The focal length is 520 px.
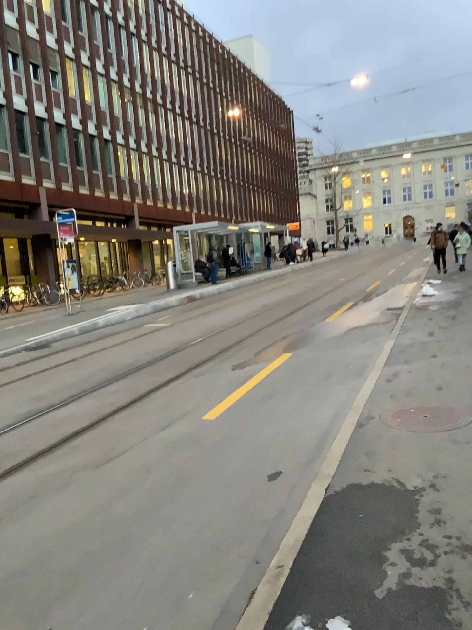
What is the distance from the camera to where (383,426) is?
4363mm

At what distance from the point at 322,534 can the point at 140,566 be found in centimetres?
103

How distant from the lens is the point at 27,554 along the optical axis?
316 cm

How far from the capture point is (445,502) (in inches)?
118

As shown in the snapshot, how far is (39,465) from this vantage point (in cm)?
453

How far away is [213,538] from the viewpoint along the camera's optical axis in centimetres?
311

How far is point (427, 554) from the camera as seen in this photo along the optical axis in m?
2.55

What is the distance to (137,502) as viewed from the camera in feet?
12.2

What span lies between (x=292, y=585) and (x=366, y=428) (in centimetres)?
209

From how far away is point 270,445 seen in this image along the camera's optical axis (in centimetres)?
446

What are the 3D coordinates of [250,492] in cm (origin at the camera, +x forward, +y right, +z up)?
(366, 11, -128)

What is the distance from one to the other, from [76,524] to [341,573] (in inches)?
73.3

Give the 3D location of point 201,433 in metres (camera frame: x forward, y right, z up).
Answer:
(4.98, -0.32, -1.19)

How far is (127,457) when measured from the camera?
179 inches

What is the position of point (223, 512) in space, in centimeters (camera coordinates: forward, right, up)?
(342, -7, -133)
